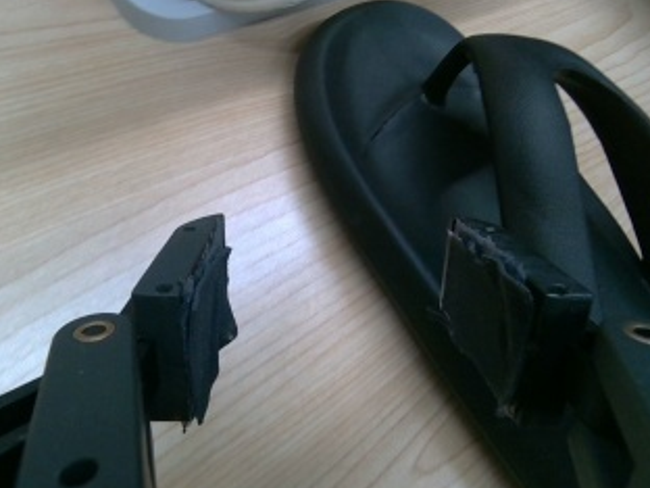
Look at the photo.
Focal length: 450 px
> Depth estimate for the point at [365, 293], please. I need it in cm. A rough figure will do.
About 17 cm from the camera.
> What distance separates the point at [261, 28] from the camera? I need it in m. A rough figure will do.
About 0.21 m from the camera.
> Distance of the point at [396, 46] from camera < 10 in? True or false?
True
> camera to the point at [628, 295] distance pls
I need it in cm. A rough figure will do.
Depth: 19 cm.
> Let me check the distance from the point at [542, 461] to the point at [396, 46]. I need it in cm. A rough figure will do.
Estimated: 17 cm.
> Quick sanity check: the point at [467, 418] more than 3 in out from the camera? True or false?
True
